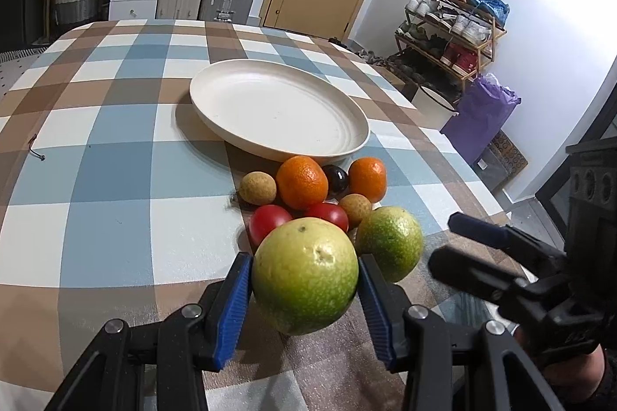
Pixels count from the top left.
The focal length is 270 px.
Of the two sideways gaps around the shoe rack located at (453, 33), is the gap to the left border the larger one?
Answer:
Yes
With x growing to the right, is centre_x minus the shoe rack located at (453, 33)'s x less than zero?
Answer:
Yes
